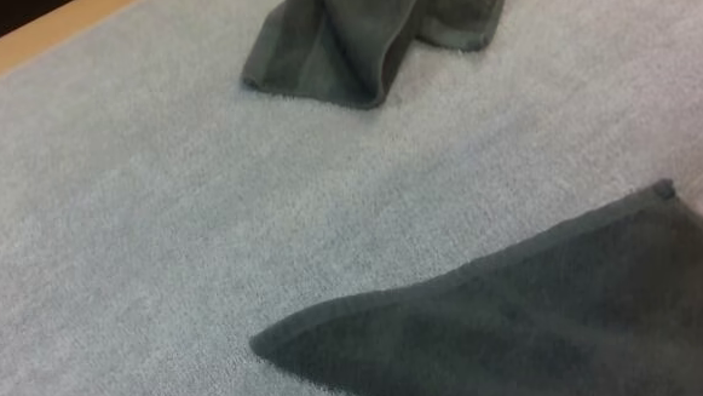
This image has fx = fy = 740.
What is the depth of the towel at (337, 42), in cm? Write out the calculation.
True size ~ 17.4 cm
Opposite edges: (255, 42), (489, 42)
Size in pixels = 489 - 255 = 234 px
Depth = focal length * true size / size in pixels = 740 * 17.4 / 234 = 55.0 cm
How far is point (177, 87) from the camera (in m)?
0.54
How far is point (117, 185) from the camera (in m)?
0.49
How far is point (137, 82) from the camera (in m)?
0.55
